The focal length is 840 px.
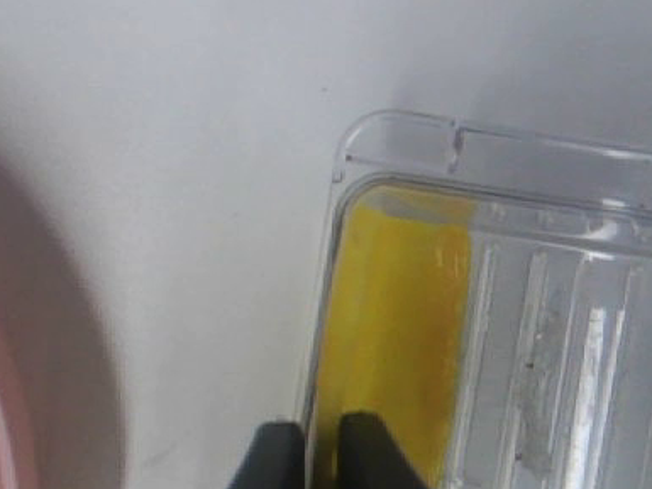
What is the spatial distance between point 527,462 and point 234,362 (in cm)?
7.2

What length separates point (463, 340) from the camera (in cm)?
19.7

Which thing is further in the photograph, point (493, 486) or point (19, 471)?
point (493, 486)

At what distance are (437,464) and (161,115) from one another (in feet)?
0.34

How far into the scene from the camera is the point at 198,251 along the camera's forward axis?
19.5 cm

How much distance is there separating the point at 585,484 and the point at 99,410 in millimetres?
114

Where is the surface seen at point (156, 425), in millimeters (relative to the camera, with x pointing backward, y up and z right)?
(-196, -42, -40)

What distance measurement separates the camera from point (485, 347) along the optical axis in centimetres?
19.7

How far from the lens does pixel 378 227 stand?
0.18 meters

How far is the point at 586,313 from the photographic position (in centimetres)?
19.7

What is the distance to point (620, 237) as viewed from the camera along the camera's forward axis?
197 millimetres

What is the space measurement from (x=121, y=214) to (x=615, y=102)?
116 mm

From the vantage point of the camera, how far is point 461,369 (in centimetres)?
19.7

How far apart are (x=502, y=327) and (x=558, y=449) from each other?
3.1 centimetres

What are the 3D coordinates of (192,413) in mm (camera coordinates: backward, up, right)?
(-196, -40, -31)

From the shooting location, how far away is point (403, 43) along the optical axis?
195 mm

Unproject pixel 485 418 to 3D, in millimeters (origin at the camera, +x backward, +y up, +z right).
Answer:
(-197, -41, 37)

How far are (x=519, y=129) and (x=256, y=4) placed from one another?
0.218ft

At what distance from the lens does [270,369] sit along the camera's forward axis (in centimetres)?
19.6
